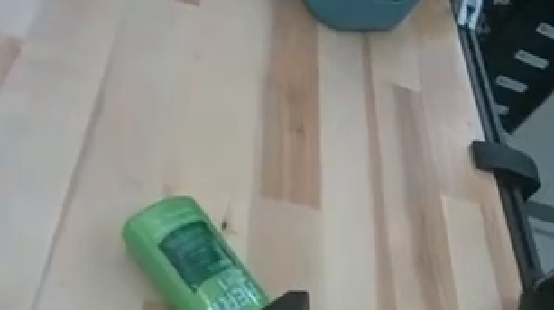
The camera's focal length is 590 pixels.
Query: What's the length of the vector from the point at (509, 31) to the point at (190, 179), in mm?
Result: 495 millimetres.
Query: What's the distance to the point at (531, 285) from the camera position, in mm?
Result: 358 millimetres.
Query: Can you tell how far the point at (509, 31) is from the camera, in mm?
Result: 673 millimetres.
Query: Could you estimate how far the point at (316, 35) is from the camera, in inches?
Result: 18.1 inches.
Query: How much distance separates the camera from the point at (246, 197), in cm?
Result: 33.7 centimetres.
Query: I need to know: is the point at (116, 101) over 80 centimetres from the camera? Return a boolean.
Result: False
